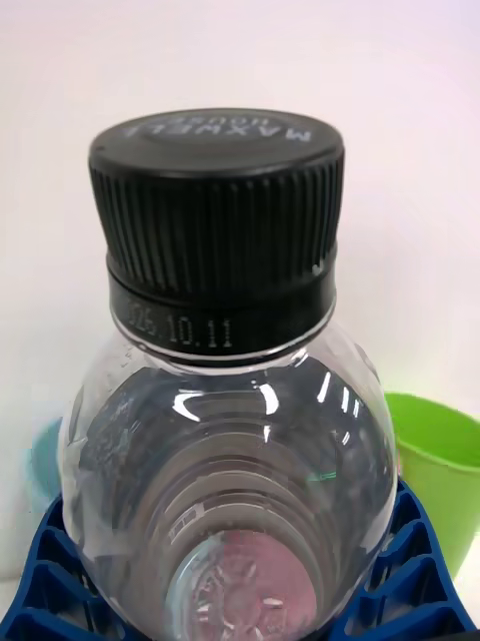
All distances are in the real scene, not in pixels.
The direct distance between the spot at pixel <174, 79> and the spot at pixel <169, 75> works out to 0.5 cm.
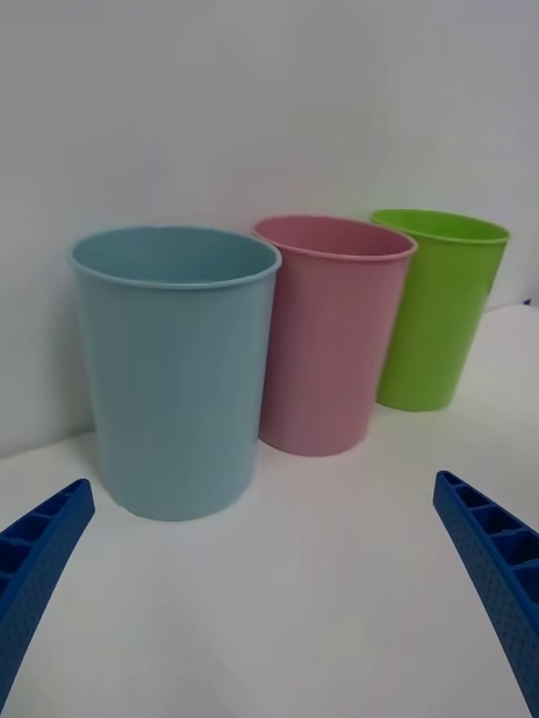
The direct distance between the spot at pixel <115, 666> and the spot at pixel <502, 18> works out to 79.1 cm.
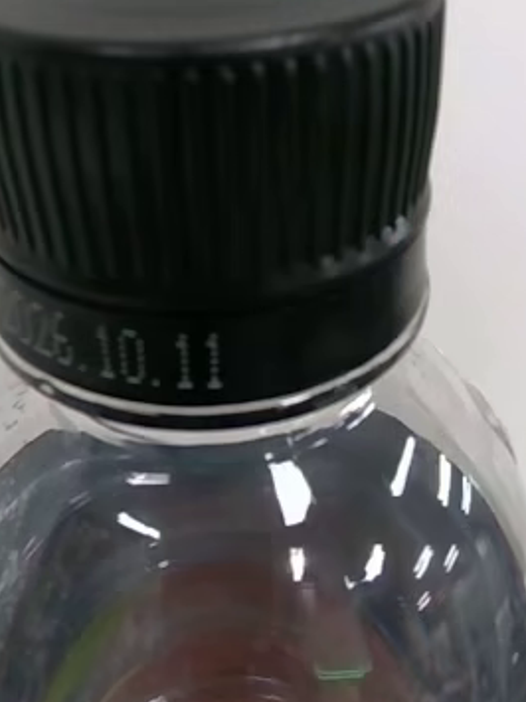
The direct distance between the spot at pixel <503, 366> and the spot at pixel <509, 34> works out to 12.0 cm.
